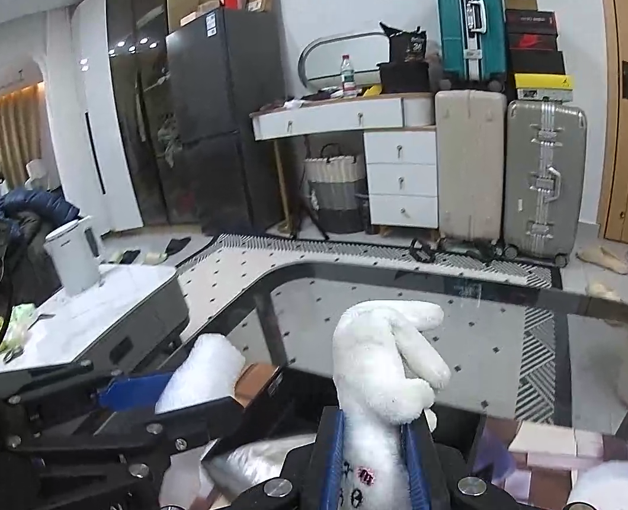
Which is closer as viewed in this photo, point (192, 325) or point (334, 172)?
point (192, 325)

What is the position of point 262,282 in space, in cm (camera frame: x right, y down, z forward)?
(-9.3, 4.8, 65.0)

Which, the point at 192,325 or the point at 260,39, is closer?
the point at 192,325

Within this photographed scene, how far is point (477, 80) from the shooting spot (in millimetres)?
1325

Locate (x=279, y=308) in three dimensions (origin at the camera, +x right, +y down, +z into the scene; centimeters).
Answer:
(-6.0, 9.2, 63.3)

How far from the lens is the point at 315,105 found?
5.594ft

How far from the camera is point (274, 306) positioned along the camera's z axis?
0.634 m

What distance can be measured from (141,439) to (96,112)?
339.5cm

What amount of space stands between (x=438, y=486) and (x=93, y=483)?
102 millimetres

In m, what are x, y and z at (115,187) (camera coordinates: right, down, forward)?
(-1.769, -0.673, 2.862)

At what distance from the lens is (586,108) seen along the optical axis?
140.4cm

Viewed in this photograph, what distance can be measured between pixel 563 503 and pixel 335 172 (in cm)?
180.4

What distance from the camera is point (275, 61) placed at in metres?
2.097

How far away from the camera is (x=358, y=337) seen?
120mm

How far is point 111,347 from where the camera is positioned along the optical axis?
79.3 cm

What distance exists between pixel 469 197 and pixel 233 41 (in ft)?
5.095

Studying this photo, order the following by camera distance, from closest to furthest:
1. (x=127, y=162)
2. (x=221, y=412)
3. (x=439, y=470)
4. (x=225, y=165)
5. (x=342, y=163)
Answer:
(x=439, y=470) < (x=221, y=412) < (x=342, y=163) < (x=225, y=165) < (x=127, y=162)

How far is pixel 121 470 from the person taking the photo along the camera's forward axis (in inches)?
3.56

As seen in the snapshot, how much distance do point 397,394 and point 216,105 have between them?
215.8cm

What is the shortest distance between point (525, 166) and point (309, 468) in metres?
1.562

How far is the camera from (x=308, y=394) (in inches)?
11.74

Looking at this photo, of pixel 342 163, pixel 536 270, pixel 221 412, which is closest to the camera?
pixel 221 412
